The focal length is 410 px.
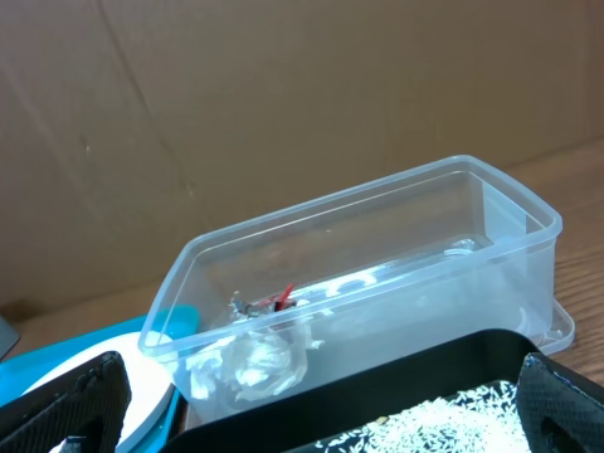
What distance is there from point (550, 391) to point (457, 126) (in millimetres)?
571

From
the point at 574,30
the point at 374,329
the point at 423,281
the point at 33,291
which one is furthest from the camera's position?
the point at 33,291

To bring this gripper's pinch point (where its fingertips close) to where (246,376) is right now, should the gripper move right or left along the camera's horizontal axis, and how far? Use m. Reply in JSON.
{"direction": "left", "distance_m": 0.046}

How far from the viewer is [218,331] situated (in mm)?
287

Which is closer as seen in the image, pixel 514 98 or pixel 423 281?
pixel 423 281

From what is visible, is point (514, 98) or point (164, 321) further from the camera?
point (514, 98)

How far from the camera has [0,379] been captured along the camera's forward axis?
0.52 m

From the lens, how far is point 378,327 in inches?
11.64

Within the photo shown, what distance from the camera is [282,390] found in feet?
1.04

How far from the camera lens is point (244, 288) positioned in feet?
1.56

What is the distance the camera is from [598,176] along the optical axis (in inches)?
19.80

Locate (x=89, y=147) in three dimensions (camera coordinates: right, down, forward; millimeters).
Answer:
(-294, -109, 578)

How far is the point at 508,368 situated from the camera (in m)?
0.28

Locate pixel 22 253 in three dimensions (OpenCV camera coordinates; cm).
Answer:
(-42.9, 4.2, 64.2)

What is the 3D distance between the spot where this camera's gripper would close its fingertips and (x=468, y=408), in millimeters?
234

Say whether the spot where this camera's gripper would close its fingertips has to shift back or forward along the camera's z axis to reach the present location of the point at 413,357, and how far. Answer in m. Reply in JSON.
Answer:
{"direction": "forward", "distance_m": 0.186}

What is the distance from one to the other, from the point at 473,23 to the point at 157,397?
22.99 inches

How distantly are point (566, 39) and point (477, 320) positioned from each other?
0.48 m

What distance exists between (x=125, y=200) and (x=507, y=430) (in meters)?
0.56

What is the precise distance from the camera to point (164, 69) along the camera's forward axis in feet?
1.77

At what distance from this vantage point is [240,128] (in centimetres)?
57.8

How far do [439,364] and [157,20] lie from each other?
508 mm

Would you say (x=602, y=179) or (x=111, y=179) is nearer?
(x=602, y=179)

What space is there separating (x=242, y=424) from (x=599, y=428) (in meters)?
0.27

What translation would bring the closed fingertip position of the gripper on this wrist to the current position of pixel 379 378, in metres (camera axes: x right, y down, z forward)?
(0.050, 0.072, 0.190)

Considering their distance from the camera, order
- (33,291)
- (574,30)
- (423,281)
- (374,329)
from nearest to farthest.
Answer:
(423,281)
(374,329)
(574,30)
(33,291)

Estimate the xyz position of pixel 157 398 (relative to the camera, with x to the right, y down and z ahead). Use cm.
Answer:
(-13.3, 15.9, 38.2)
